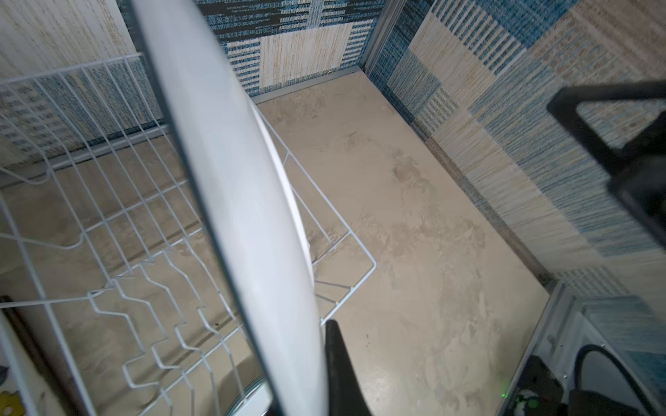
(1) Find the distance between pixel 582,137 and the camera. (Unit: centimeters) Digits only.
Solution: 15.9
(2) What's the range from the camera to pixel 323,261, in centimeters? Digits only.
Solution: 41.7
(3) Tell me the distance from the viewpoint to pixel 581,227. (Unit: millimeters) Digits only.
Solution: 485
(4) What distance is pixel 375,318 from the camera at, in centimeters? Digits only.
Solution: 40.2
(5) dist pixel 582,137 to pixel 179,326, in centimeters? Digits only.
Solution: 45.7
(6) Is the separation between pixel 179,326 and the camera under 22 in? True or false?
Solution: true
